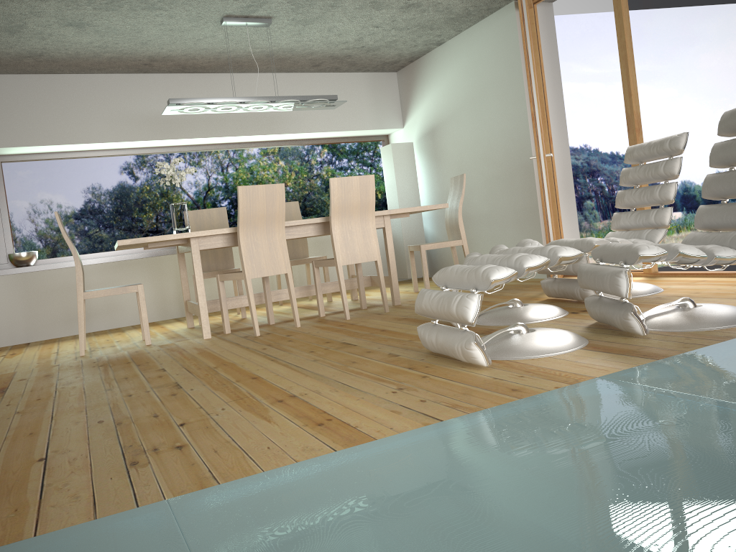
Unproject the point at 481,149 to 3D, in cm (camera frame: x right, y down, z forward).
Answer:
(112, -105, 624)

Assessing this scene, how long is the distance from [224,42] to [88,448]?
4.42 m

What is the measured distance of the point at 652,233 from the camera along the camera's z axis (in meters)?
3.95

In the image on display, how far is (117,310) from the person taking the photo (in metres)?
6.15

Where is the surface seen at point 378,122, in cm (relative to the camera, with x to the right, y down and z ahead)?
(12, -156, 741)

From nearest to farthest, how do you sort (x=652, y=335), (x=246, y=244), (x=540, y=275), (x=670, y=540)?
1. (x=670, y=540)
2. (x=652, y=335)
3. (x=246, y=244)
4. (x=540, y=275)

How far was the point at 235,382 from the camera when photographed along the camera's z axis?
9.39 feet

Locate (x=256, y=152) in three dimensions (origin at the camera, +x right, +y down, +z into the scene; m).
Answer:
(-1.27, -1.19, 7.22)

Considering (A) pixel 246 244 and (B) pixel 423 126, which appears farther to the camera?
(B) pixel 423 126

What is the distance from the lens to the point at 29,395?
3.19 m

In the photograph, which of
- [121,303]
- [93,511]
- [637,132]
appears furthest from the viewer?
[121,303]

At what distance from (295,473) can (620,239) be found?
288cm

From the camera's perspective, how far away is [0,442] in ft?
7.65

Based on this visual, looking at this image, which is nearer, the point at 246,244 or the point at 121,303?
the point at 246,244

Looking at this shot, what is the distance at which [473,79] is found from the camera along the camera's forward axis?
20.4 feet

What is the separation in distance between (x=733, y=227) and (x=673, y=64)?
2.00 m

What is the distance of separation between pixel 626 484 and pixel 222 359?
8.47ft

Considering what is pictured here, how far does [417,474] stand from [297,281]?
5.50 metres

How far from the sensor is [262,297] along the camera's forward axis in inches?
202

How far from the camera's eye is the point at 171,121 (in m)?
6.41

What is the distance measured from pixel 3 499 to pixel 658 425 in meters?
1.74

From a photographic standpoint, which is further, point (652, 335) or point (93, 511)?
point (652, 335)

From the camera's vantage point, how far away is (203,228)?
590 centimetres
